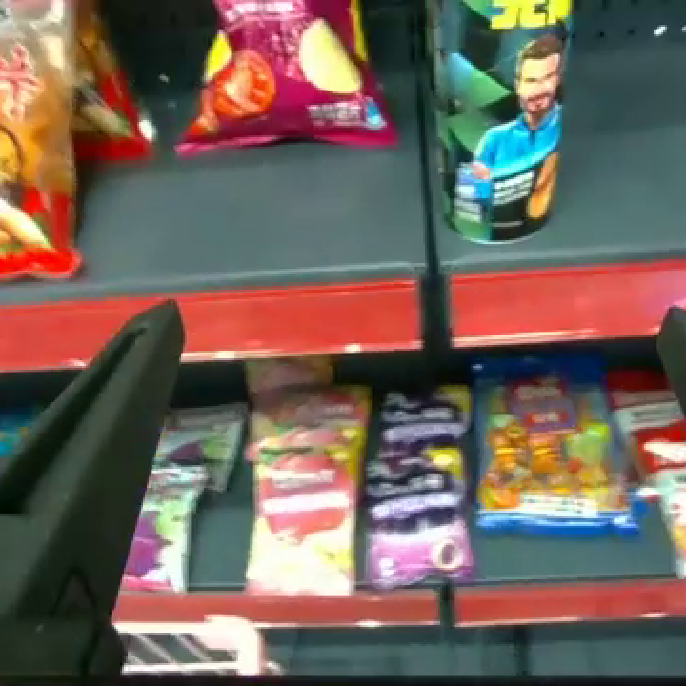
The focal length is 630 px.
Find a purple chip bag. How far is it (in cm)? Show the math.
Position in the image: (420, 551)
Opposite edges: (366, 489), (465, 486)
Size in pixels = √((465 - 366)² + (489 - 486)²) = 99 px
True size ≈ 11.3 cm
Depth = focal length × true size / size in pixels = 630 × 11.3 / 99 = 71.9 cm
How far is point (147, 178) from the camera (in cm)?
46.5
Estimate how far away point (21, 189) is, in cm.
38.3
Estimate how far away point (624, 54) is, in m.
0.535
